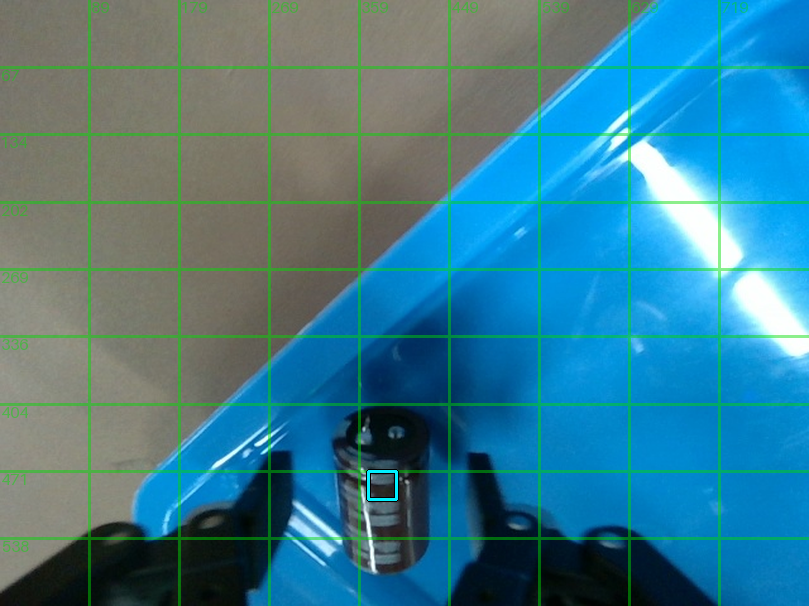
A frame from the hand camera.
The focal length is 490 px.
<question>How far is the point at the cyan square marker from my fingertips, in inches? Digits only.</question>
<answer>1.5</answer>
